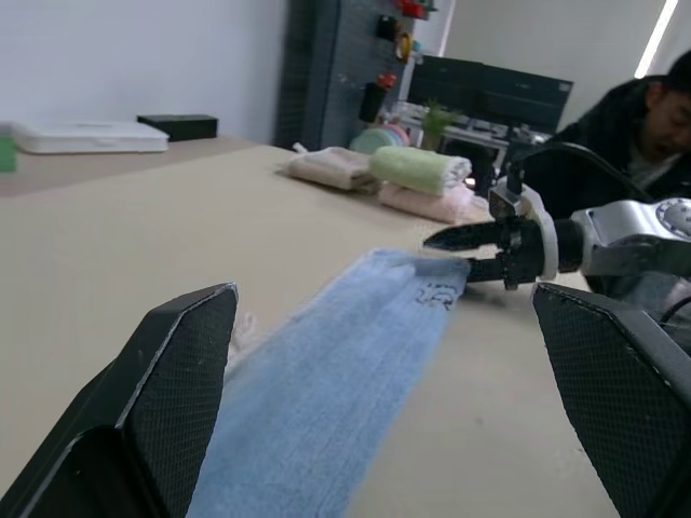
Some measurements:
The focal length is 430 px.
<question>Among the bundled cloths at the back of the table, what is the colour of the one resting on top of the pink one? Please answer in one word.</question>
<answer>Green</answer>
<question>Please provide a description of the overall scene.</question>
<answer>A light-coloured tabletop is viewed from between two black gripper jaws, with a blue cloth laid out across it and another robotic gripper at one end of the cloth. Several folded or rolled cloths rest farther back on the table. In the background, a person in dark clothing leans forward on the right, near dark monitors and a plant.</answer>
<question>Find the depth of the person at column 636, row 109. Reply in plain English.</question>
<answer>Roughly 903 millimetres from the viewpoint.</answer>
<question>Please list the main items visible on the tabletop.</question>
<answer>Blue cloth, folded or rolled cloths, white flat object, black box, green object</answer>
